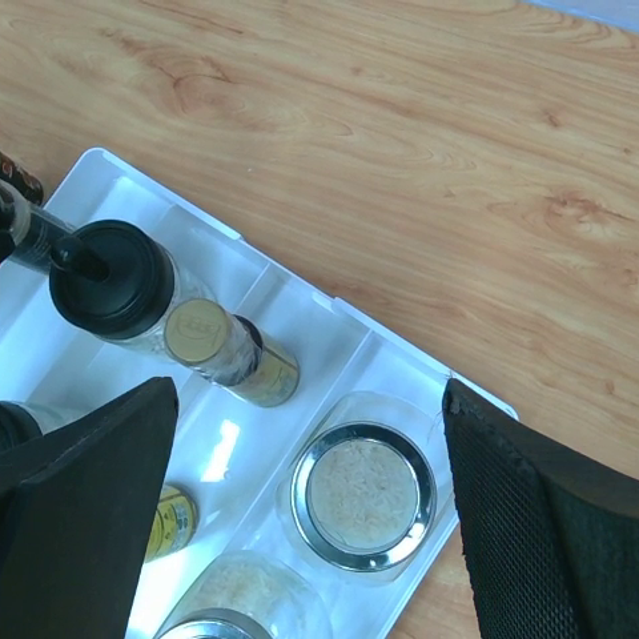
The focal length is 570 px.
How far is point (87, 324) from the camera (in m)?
0.30
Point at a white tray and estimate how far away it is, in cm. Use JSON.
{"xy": [15, 356], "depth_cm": 41.7}
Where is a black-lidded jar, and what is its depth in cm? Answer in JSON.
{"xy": [113, 302], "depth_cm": 29.8}
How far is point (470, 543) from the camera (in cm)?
11.8
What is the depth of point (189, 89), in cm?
45.4
